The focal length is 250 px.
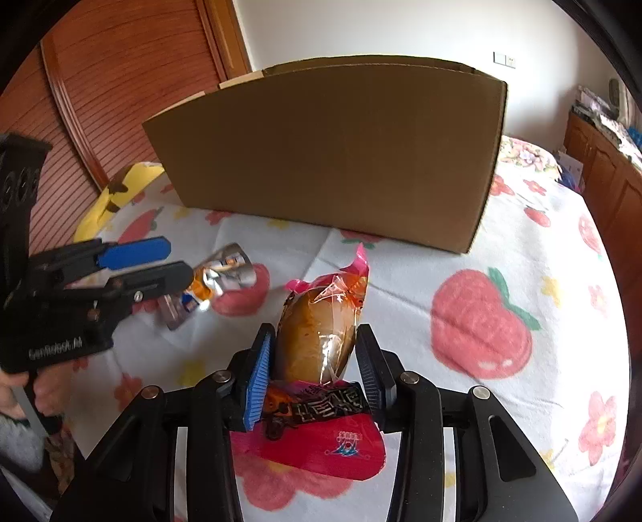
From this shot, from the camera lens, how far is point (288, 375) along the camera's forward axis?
0.096m

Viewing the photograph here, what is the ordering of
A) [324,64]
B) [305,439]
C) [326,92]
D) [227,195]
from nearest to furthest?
[305,439] < [326,92] < [227,195] < [324,64]

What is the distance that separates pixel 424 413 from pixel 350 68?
0.475ft

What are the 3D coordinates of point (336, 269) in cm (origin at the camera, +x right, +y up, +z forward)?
(1.6, -0.3, 16.9)

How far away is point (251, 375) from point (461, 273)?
14.4 cm

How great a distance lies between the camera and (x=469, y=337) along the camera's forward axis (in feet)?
0.389

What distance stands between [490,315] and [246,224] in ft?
0.683

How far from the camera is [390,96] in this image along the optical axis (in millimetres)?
97

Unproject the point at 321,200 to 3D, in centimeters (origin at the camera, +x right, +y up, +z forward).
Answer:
(0.5, 4.7, 17.4)

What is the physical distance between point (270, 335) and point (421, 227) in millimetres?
117

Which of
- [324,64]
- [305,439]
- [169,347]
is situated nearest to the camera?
[305,439]

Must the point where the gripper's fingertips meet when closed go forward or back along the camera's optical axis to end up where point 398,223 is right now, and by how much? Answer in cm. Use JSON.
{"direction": "forward", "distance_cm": 3.1}

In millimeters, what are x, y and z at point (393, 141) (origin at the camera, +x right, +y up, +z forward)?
(43, 66, 116)

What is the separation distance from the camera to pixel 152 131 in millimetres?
179

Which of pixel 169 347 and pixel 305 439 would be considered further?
pixel 169 347

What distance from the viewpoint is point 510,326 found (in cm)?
11.5

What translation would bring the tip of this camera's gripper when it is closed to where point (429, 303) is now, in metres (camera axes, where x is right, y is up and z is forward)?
(0.070, 0.013, 0.010)

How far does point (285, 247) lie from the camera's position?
0.191 m

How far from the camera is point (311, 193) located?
6.77 inches

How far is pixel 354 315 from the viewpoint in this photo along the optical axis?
0.378 ft

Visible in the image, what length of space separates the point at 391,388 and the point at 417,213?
113mm

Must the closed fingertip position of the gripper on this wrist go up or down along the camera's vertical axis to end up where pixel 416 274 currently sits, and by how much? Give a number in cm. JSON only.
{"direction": "up", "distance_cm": 3.0}

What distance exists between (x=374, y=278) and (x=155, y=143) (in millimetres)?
244

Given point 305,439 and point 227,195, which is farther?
point 227,195

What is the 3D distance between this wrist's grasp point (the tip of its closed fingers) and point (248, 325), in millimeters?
48

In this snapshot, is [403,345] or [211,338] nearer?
[403,345]

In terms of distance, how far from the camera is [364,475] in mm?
65
